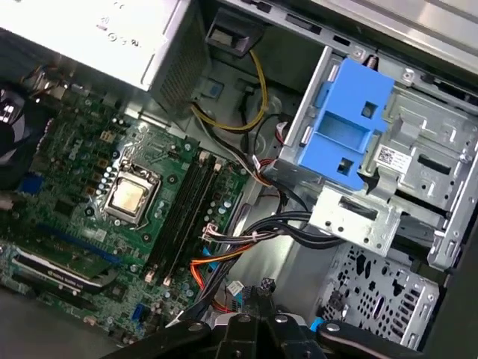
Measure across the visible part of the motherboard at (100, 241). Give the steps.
Real size ≈ 24.3 cm
Edge pixels: (69, 313), (152, 125)
Size in the image = √((152 − 69)² + (313 − 125)²) = 206 px
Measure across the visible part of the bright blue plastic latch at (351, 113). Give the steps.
Real size ≈ 8.0 cm
Edge pixels: (326, 176), (369, 69)
Size in the image = √((369 − 326)² + (176 − 69)²) = 115 px
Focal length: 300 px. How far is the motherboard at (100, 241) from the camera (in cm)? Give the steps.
Depth = focal length × real size / size in the image = 300 × 24.3 / 206 = 35.4 cm
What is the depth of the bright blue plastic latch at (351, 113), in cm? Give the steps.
Depth = focal length × real size / size in the image = 300 × 8.0 / 115 = 20.9 cm
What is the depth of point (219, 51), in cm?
34.7
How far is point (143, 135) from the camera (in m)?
0.35
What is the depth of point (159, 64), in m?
0.21
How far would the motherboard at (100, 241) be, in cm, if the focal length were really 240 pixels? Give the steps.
Depth = focal length × real size / size in the image = 240 × 24.3 / 206 = 28.3 cm
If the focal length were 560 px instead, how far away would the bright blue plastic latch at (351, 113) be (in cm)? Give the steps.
Depth = focal length × real size / size in the image = 560 × 8.0 / 115 = 39.0 cm
